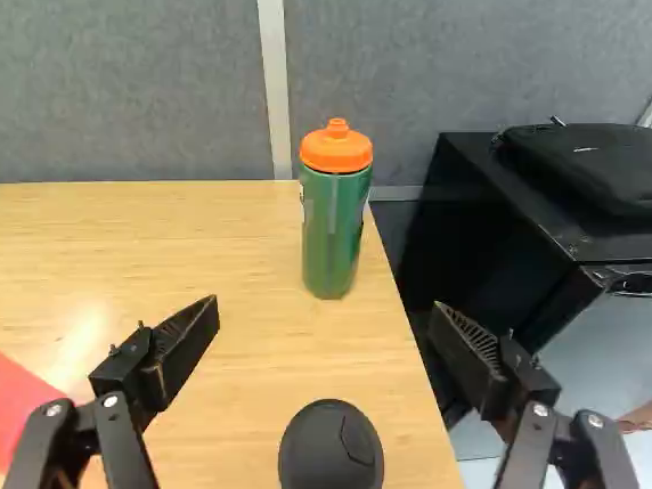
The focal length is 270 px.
[INFO] Euclidean distance the round black disc seen at (333, 457) to the point at (51, 332) (m): 0.358
[INFO] Euclidean distance the wooden table seen at (211, 235) to the point at (386, 417) (m): 0.379
[INFO] Euclidean distance the point at (181, 163) to the green bottle seen at (335, 220) (m): 0.496
[INFO] Euclidean distance the point at (348, 485) to the point at (581, 325) (m): 0.318
